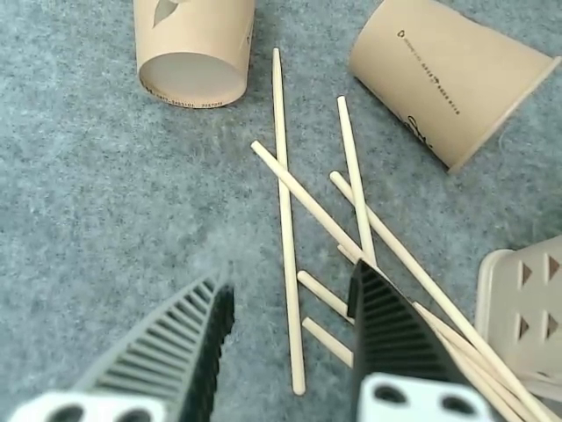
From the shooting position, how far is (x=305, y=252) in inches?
7.85

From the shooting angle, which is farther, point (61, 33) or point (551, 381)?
point (61, 33)

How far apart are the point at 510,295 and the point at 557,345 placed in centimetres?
3.7

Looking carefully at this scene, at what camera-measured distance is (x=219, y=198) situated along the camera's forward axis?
20.5 cm

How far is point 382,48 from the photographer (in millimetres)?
204

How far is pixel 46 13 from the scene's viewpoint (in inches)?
9.00

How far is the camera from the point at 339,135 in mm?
225

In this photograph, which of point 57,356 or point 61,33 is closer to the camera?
point 57,356

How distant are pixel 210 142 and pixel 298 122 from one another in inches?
2.00

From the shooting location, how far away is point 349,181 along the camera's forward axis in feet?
0.71

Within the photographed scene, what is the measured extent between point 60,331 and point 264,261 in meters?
0.10

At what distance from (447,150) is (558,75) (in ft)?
0.42

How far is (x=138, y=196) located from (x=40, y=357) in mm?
83

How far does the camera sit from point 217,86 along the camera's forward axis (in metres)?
0.21

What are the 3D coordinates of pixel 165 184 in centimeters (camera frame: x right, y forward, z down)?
(-5.9, 20.4, -1.5)

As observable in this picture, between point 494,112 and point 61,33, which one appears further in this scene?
point 61,33

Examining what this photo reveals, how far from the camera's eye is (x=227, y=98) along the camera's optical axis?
0.22 metres

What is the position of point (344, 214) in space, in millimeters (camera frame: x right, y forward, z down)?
(35, 210, 0)

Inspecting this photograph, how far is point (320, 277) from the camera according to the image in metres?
0.20

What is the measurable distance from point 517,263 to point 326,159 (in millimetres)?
108

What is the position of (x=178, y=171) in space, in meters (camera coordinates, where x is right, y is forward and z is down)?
(-0.053, 0.207, -0.022)
